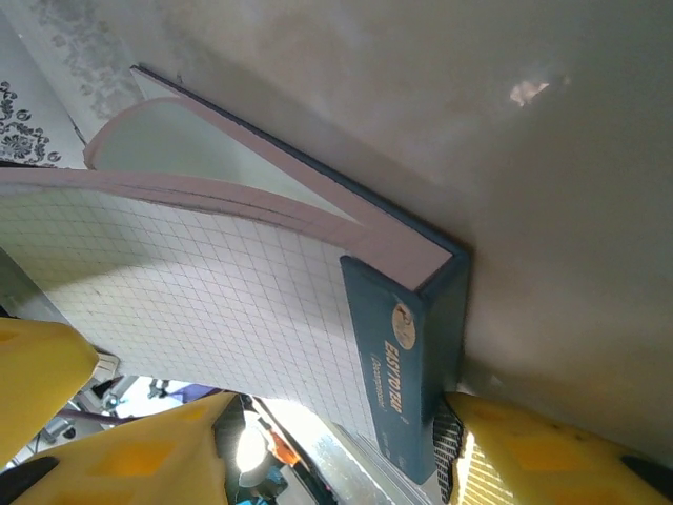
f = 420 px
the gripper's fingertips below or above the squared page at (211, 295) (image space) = below
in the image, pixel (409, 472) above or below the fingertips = below
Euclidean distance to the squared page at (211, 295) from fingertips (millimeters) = 43
